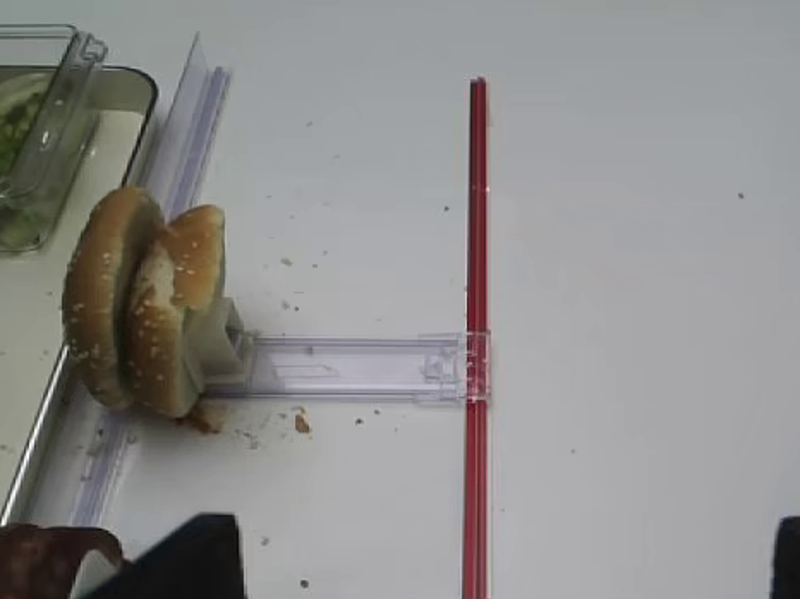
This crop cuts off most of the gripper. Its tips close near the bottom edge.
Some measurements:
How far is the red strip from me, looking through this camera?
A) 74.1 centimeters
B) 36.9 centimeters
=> B
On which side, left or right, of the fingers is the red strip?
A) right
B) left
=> B
